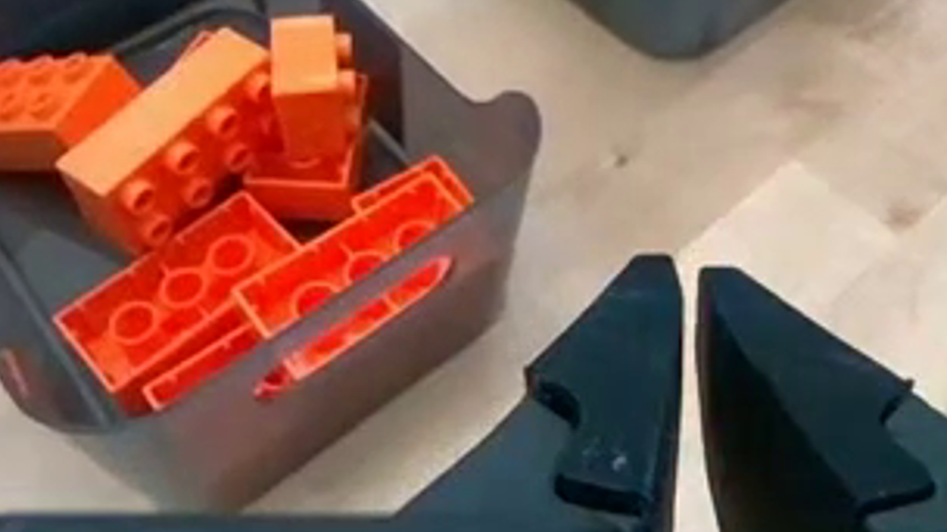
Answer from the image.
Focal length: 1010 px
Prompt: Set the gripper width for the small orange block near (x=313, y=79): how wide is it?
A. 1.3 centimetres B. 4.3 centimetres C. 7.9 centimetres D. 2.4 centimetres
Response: D. 2.4 centimetres

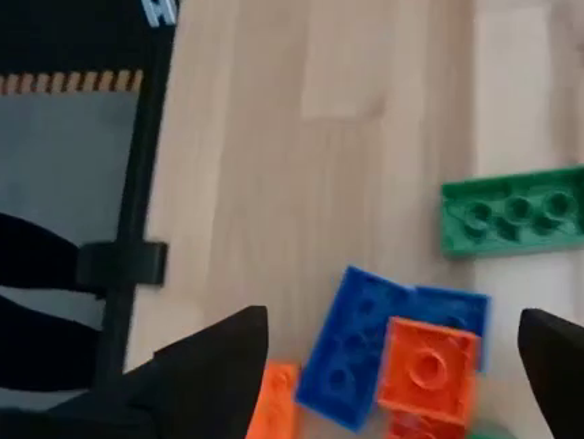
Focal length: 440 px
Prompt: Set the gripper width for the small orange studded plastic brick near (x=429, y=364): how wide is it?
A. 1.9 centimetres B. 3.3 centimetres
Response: B. 3.3 centimetres

